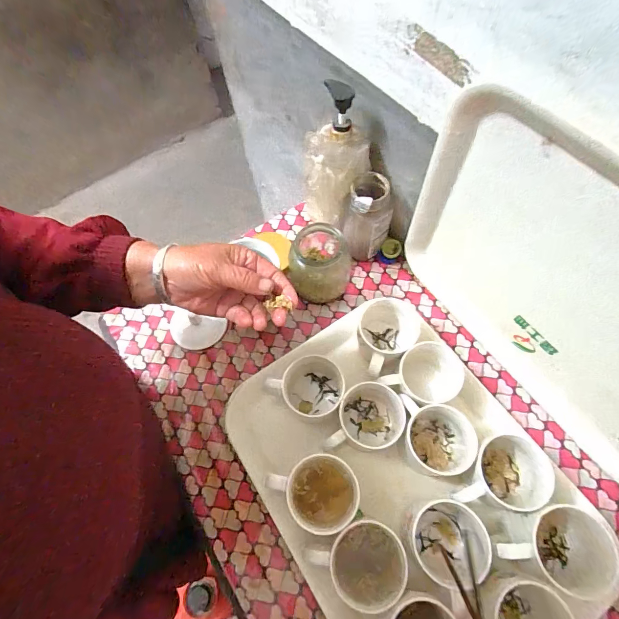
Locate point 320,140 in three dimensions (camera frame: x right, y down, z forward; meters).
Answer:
(0.015, -0.214, 0.445)

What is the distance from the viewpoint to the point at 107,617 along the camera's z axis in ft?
1.333

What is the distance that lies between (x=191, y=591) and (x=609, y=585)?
0.731 metres

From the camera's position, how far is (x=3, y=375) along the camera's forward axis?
34.8cm

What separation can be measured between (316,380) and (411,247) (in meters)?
0.248

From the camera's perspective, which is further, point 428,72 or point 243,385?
point 243,385

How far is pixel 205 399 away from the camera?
50.0 cm

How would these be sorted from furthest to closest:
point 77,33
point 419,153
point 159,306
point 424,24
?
point 77,33 → point 159,306 → point 419,153 → point 424,24

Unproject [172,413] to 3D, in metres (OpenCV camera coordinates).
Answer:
(-0.193, 0.146, 0.494)

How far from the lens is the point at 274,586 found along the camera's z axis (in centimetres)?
40.5

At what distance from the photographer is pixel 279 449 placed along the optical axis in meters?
0.459

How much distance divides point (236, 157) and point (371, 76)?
1288 millimetres

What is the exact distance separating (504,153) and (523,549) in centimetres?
38.6

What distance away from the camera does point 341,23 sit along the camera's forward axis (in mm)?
417

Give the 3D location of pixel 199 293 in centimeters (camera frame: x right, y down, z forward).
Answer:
(-10.5, -1.6, 33.5)

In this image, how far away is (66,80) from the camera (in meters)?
1.387

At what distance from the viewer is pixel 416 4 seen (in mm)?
322

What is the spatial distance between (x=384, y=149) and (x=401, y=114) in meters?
0.064

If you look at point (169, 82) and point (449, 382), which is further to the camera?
point (169, 82)

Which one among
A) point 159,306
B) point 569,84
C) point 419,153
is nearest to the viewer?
point 569,84

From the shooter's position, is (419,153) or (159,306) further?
(159,306)

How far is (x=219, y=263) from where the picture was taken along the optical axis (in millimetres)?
322

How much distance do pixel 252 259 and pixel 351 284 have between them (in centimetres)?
25.6
